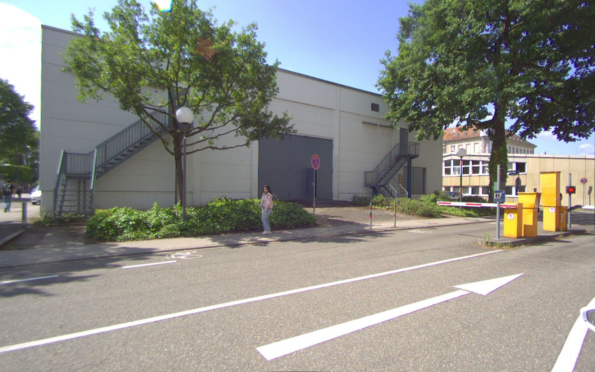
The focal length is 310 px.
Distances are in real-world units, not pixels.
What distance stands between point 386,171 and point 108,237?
20674 mm

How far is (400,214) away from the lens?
15816 mm

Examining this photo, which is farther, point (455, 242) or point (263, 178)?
point (263, 178)

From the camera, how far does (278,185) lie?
1947cm

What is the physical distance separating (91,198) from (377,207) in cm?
1467

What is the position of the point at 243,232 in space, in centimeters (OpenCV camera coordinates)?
(-189, 141, 1019)

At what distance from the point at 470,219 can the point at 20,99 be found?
45946mm

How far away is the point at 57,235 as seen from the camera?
28.5 feet

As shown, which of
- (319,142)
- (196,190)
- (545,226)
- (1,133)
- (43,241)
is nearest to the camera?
(43,241)

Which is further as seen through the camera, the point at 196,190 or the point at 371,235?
the point at 196,190

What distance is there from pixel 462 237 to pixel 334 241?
4246mm

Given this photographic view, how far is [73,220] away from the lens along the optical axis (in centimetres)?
1115

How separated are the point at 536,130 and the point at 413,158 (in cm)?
876

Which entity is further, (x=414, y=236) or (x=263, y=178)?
(x=263, y=178)

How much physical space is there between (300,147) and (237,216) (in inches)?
420

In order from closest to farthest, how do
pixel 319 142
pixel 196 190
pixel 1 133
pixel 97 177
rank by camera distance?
pixel 97 177 < pixel 196 190 < pixel 319 142 < pixel 1 133

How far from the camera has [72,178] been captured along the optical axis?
44.2 feet

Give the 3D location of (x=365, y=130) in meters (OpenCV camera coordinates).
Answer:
(5.08, -4.30, 23.47)

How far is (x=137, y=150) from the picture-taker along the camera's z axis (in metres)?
14.9

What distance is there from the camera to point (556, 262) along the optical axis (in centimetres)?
618

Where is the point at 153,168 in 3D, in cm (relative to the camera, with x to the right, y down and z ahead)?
(-733, -93, 1529)

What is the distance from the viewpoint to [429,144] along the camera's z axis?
2751 cm

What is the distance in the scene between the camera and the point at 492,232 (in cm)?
1089
